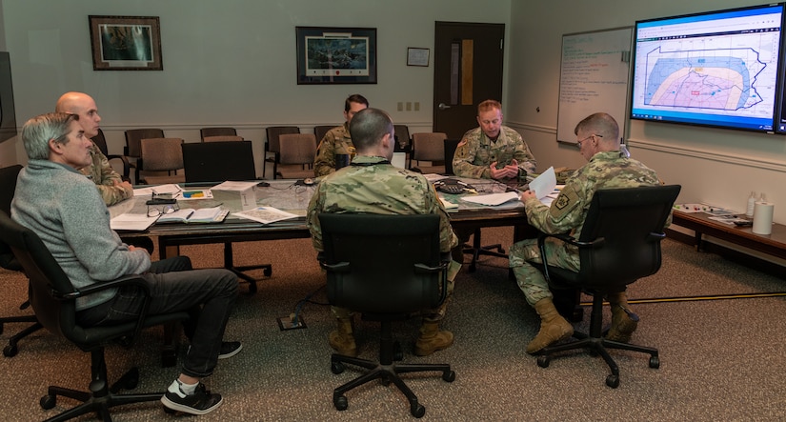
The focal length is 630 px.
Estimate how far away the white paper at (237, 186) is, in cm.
378.7
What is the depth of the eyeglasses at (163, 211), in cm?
308.8
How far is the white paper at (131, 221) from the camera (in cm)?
284.6
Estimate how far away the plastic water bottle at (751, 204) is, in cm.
438.3
